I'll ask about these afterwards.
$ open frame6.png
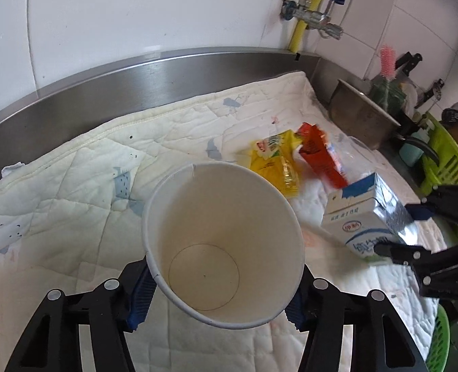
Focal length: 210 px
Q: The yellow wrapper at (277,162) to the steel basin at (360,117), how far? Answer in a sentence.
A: A straight line from the yellow wrapper at (277,162) to the steel basin at (360,117) would be 312 mm long.
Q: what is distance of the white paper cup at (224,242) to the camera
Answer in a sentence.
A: The z-distance from the camera to the white paper cup at (224,242) is 130 mm.
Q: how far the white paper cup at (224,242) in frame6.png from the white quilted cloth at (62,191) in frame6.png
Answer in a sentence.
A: A straight line from the white paper cup at (224,242) in frame6.png to the white quilted cloth at (62,191) in frame6.png would be 142 mm long.
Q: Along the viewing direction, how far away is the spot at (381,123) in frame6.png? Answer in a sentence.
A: The camera sees the spot at (381,123) in frame6.png at a depth of 340 mm.
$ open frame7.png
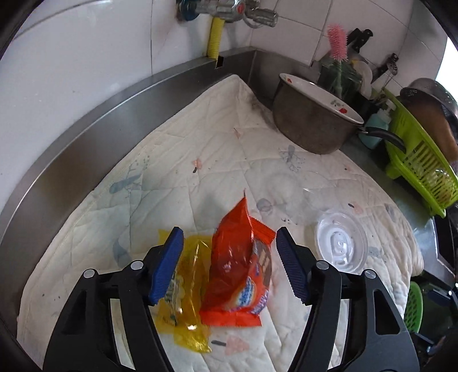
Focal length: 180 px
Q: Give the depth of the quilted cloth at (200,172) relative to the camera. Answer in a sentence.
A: The quilted cloth at (200,172) lies at roughly 236 mm from the camera.
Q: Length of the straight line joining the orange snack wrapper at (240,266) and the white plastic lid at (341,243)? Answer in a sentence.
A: The segment joining the orange snack wrapper at (240,266) and the white plastic lid at (341,243) has a length of 171 mm.
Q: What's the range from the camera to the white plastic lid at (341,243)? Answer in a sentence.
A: In camera coordinates, the white plastic lid at (341,243) has a depth of 201 mm.
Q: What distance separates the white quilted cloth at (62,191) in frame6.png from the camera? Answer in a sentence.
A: The distance from the camera to the white quilted cloth at (62,191) in frame6.png is 136 mm.
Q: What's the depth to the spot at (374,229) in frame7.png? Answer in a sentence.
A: From the look of it, the spot at (374,229) in frame7.png is 222 mm from the camera.
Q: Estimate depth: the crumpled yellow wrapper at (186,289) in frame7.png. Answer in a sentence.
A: The camera is separated from the crumpled yellow wrapper at (186,289) in frame7.png by 106 mm.
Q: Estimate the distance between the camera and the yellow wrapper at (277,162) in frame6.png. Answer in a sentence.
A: The camera's distance to the yellow wrapper at (277,162) in frame6.png comes out to 193 mm.
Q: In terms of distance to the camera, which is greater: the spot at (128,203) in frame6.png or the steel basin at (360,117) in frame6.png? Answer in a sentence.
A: Comparing the steel basin at (360,117) in frame6.png and the spot at (128,203) in frame6.png, the more distant object is the steel basin at (360,117) in frame6.png.
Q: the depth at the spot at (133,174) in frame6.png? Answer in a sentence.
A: The camera is separated from the spot at (133,174) in frame6.png by 202 mm.
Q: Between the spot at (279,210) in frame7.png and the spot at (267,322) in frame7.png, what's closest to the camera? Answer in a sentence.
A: Comparing how far the spot at (279,210) in frame7.png and the spot at (267,322) in frame7.png are from the camera, the nearer is the spot at (267,322) in frame7.png.
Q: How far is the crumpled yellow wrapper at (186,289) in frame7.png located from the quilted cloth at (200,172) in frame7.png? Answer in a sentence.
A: The actual distance between the crumpled yellow wrapper at (186,289) in frame7.png and the quilted cloth at (200,172) in frame7.png is close to 159 mm.
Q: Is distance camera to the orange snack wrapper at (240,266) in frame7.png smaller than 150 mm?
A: yes
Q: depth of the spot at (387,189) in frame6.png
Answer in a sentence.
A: From the look of it, the spot at (387,189) in frame6.png is 149 mm from the camera.
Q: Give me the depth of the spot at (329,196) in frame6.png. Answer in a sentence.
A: The camera sees the spot at (329,196) in frame6.png at a depth of 184 mm.
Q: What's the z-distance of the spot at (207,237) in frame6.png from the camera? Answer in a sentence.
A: The camera's distance to the spot at (207,237) in frame6.png comes out to 131 mm.
